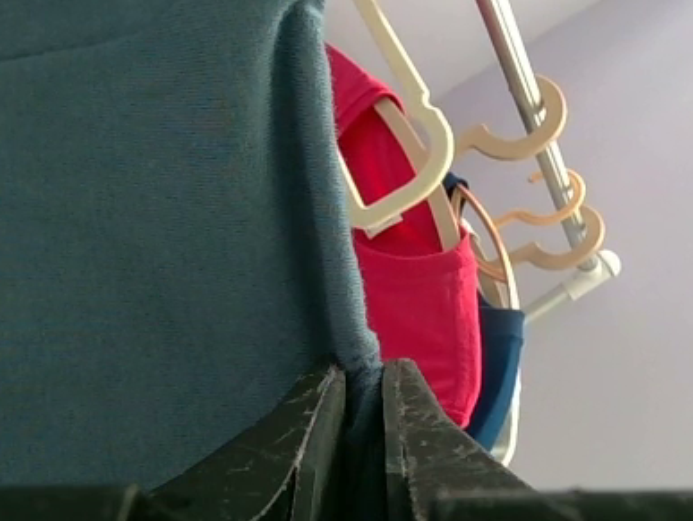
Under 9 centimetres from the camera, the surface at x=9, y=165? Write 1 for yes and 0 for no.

0

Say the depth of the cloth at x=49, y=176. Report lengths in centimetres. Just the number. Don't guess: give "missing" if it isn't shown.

15.9

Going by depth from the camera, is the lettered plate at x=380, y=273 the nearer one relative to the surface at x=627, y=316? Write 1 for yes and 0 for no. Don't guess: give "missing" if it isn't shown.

missing

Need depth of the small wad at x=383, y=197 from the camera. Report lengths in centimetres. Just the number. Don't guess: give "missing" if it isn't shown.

missing

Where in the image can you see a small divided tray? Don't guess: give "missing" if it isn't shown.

missing

